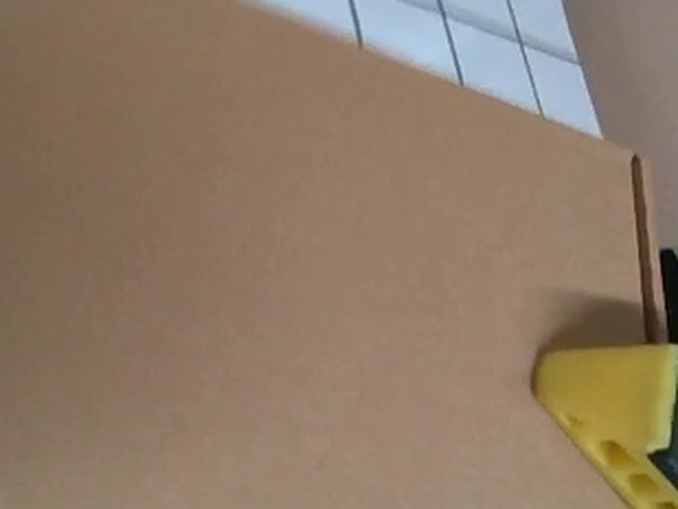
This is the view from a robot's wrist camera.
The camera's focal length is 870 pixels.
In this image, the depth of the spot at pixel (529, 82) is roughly 66.5 cm.
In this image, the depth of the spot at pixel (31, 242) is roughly 19.1 cm.
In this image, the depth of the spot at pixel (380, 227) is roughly 25.1 cm.
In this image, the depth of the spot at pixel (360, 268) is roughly 24.3 cm.
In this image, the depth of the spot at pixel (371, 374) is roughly 23.4 cm.
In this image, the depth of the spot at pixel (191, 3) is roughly 23.8 cm.
